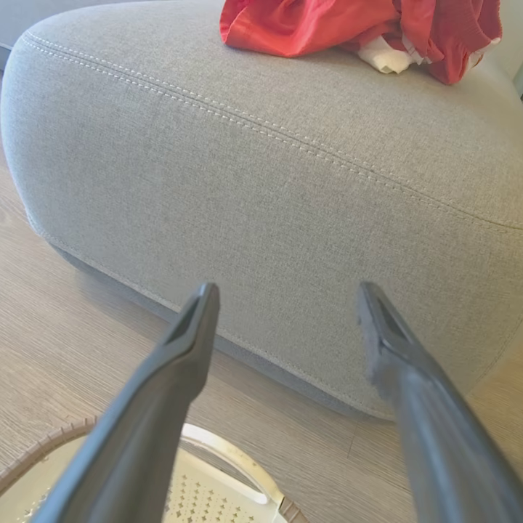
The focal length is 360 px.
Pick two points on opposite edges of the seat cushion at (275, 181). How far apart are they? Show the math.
Real size ≈ 28.7 cm
Edges: (240, 347), (303, 57)
Size in the image = √((303 − 240)² + (347 − 57)²) = 297 px
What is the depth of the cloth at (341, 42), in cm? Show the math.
Real size ≈ 25.3 cm
Edges: (224, 42), (496, 42)
Size in the image = 496 − 224 = 272 px
Distance from the camera = focal length × real size ÷ size in the image = 360 × 25.3 ÷ 272 = 33.5 cm
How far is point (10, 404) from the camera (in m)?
0.39
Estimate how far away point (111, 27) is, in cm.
32.1
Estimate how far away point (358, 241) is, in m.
0.26
